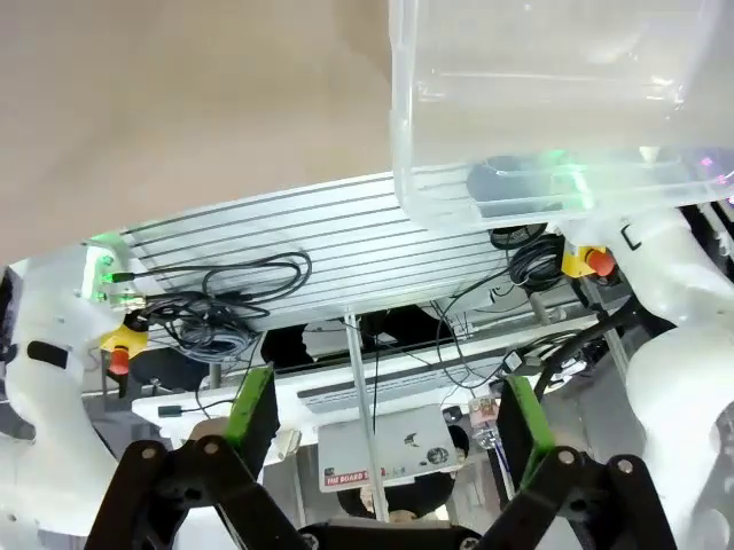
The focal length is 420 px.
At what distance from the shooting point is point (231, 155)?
0.287m

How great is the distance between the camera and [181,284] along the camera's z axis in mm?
618

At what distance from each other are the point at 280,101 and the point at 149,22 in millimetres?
104

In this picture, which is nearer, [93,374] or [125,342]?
[125,342]

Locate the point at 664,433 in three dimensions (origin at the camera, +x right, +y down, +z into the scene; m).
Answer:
(0.346, 0.178, 0.373)

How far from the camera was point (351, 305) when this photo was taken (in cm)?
78.1

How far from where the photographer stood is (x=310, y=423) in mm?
972

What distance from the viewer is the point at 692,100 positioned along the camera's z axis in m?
0.290

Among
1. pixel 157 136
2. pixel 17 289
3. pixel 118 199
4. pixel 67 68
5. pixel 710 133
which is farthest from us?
pixel 17 289

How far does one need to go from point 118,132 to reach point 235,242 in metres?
0.336

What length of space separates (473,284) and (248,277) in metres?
0.428

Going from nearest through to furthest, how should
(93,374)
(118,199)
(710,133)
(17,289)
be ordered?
(118,199) → (710,133) → (17,289) → (93,374)

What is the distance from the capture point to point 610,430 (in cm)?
189.0

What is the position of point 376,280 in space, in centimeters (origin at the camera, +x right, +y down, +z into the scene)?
(1.7, -0.1, 72.6)

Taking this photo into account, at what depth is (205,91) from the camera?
0.779ft

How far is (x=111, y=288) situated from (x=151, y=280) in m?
0.070

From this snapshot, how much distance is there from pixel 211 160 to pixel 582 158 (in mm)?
324

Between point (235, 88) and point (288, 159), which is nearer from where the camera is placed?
point (235, 88)

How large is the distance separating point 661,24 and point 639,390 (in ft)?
1.274

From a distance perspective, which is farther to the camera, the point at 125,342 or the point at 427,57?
the point at 125,342

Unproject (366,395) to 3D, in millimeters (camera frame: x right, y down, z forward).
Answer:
(-2, 208, 734)

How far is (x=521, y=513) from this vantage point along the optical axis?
80 mm

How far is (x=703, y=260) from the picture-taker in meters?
0.378
